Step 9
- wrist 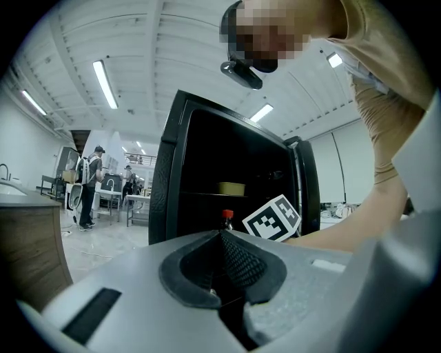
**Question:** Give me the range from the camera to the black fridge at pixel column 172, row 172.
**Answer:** ~0.14 meters

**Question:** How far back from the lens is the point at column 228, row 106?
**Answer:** ~2.14 meters

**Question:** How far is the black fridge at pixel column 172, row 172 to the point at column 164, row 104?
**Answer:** ~2.80 meters

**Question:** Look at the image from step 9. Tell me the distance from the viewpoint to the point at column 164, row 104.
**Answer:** ~1.97 meters

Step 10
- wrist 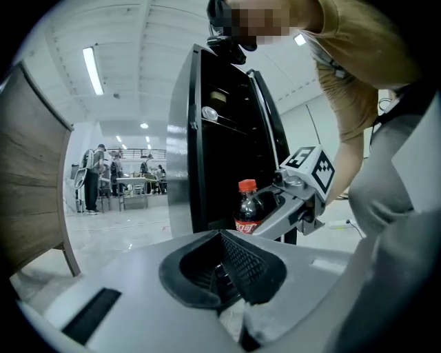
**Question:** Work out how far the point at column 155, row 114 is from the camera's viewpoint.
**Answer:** ~2.76 meters

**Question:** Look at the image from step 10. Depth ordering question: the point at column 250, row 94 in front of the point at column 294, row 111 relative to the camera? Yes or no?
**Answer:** Yes

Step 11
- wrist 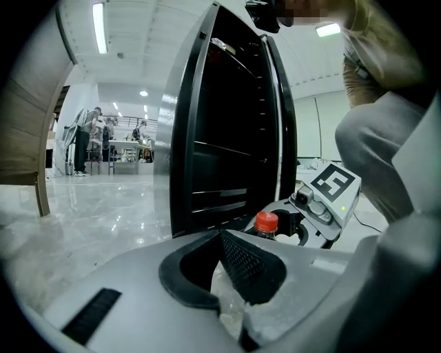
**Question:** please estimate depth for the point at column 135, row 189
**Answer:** ~0.79 meters

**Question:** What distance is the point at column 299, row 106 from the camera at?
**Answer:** ~2.41 meters

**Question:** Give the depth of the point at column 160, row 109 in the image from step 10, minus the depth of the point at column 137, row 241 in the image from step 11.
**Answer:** 2.37 meters

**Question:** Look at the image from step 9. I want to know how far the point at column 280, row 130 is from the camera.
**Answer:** ~2.84 meters

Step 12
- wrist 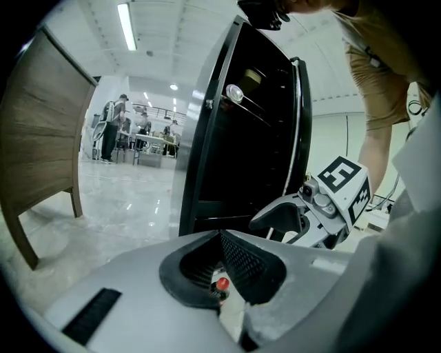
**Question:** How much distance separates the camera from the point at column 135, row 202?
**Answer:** ~0.72 meters

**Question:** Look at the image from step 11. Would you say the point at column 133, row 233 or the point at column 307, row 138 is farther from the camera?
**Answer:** The point at column 307, row 138

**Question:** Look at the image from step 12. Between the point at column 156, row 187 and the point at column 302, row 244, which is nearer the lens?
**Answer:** The point at column 302, row 244

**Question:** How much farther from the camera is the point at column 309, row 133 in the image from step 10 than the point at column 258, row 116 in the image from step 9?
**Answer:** 0.47 meters

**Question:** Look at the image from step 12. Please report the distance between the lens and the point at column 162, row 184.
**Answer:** ~1.32 meters

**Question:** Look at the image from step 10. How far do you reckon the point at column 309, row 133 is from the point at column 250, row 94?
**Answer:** ~3.34 meters

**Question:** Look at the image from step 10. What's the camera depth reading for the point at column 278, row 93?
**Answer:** ~2.38 meters

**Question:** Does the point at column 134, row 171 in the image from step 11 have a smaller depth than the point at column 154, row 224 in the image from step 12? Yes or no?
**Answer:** No

